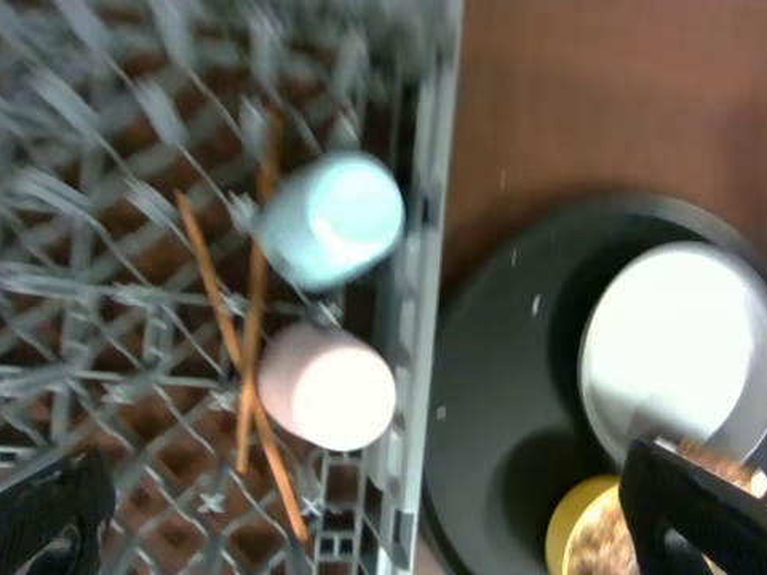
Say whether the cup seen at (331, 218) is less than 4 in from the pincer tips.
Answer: no
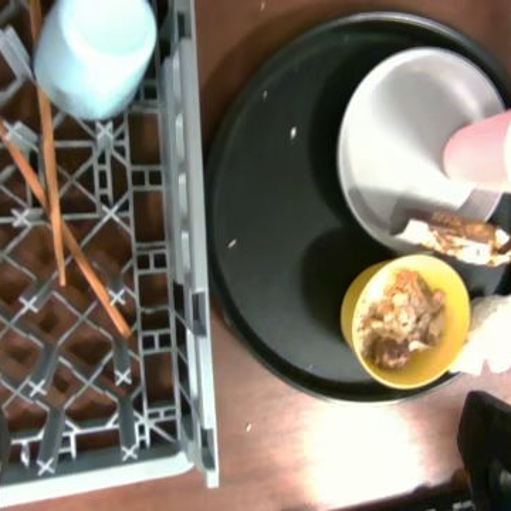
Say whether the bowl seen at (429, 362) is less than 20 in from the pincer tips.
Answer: yes
